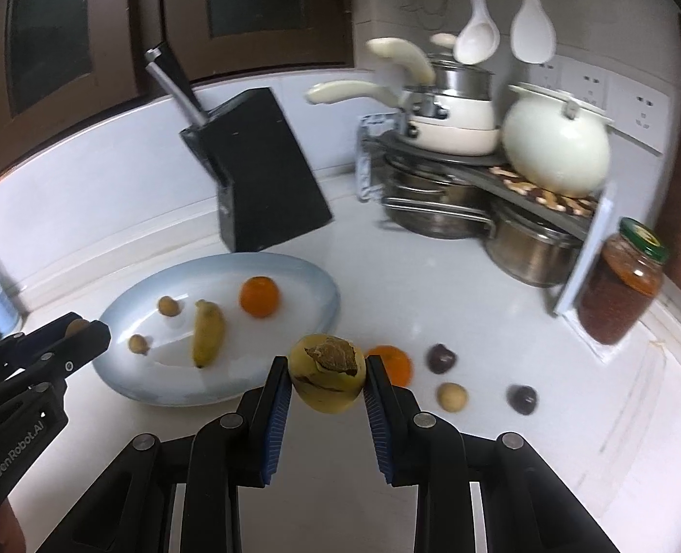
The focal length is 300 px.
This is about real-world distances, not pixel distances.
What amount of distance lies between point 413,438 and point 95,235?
1.762ft

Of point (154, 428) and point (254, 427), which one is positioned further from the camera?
point (154, 428)

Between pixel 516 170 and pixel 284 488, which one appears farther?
pixel 516 170

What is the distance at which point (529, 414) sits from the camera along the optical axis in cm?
22.1

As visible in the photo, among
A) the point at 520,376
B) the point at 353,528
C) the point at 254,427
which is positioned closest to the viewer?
the point at 254,427

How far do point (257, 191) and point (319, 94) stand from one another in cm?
15.3

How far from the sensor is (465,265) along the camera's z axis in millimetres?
403

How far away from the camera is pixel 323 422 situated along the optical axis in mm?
234

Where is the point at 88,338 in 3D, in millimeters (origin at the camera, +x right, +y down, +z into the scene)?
(-135, 33, 116)

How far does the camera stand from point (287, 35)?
0.41m

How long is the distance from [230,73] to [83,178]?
30.1 centimetres

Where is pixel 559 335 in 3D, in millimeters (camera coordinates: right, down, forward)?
(272, 70, 292)

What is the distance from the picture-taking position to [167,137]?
0.36m

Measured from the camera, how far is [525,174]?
0.32 m

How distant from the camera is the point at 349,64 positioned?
499 millimetres

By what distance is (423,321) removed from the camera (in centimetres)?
32.3

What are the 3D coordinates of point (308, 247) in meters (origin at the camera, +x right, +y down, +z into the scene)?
(-0.048, -0.044, 0.444)

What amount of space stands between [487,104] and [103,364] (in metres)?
0.61

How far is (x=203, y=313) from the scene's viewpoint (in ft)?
0.98

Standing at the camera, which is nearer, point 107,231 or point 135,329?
point 135,329

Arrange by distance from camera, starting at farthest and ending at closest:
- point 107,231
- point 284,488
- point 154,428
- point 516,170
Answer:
point 107,231, point 516,170, point 154,428, point 284,488

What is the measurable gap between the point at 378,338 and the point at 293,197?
0.785 ft

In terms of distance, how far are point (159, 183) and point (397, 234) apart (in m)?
0.39
